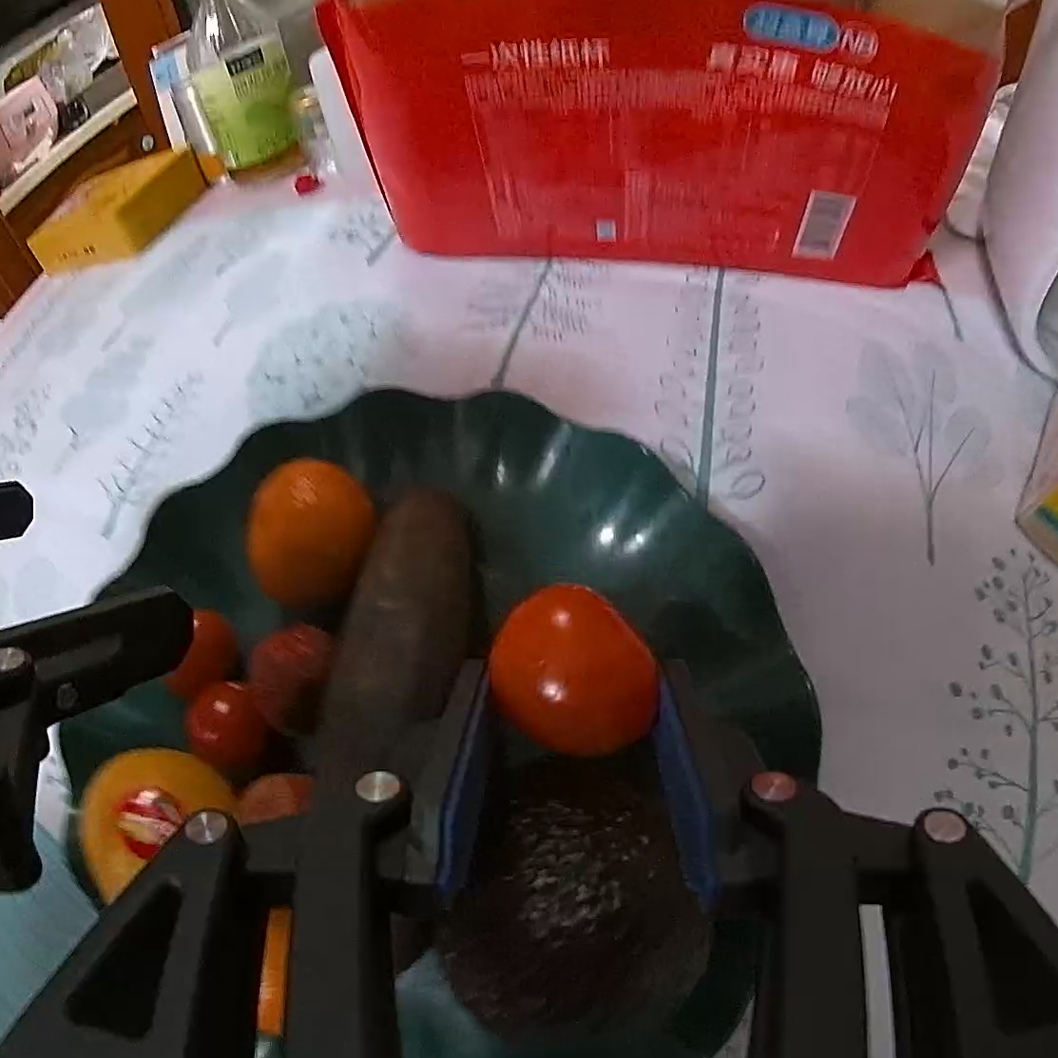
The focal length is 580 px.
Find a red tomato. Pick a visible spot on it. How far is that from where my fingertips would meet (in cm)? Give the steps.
Where the fingertips would meet: at (577, 685), depth ~ 12.9 cm
Red tomato: at (572, 675), depth ~ 10.7 cm
Ahead = object depth - fingertip depth = 10.7 - 12.9 = -2.2 cm
Right of the fingertips ~ -0.1 cm
Down from the fingertips ~ -0.8 cm
Distance = sqrt(ahead**2 + right**2 + down**2) = sqrt((-2.2)**2 + (-0.1)**2 + (-0.8)**2) = 2.3 cm
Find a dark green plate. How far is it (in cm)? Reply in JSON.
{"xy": [567, 503], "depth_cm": 18.0}
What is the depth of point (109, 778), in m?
0.106
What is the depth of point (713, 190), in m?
0.215
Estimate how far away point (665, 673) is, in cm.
11.5
